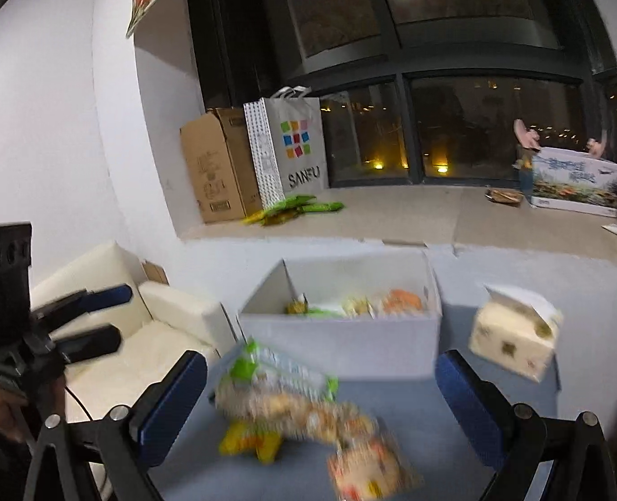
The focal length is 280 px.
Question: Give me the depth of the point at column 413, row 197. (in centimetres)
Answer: 79.5 cm

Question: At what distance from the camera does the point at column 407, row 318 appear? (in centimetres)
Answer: 31.3 cm

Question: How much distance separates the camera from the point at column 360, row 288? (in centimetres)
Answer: 54.4 cm

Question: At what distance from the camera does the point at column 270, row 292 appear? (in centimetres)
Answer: 49.6 cm

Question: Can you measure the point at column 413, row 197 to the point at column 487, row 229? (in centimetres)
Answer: 33.8 cm

